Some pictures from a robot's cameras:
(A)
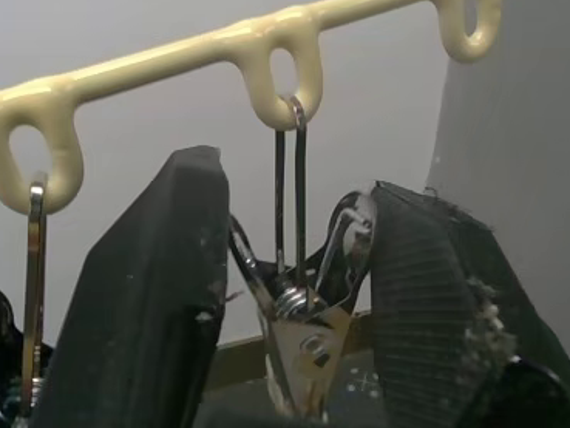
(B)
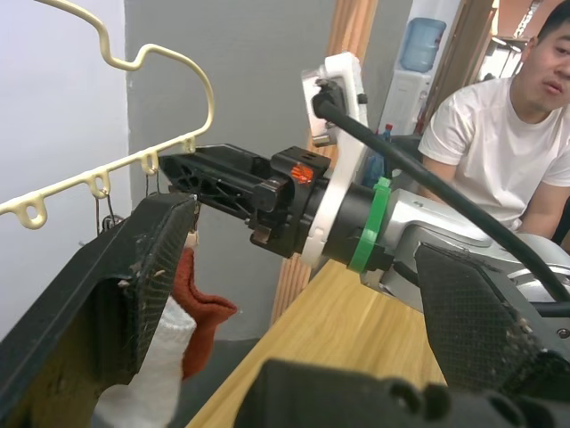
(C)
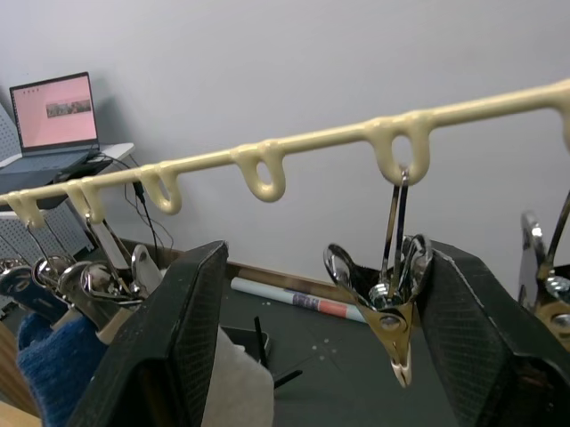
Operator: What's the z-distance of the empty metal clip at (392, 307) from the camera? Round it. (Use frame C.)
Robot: about 4 inches
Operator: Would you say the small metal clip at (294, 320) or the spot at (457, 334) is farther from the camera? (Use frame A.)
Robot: the small metal clip at (294, 320)
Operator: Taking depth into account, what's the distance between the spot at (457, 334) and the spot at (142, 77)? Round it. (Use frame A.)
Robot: about 3 inches
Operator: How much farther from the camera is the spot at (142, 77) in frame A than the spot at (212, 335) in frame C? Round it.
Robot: 1 inch
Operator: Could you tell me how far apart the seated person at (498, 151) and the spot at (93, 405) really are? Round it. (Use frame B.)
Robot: about 41 inches
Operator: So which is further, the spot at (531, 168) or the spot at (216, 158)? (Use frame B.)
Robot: the spot at (531, 168)
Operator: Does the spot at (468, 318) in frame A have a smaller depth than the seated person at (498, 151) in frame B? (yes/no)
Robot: yes
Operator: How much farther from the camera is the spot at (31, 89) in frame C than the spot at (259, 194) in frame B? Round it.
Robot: 35 inches
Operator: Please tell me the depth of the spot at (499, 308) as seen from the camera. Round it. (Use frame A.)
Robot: about 3 inches
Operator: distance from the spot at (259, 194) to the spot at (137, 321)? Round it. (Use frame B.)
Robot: about 5 inches
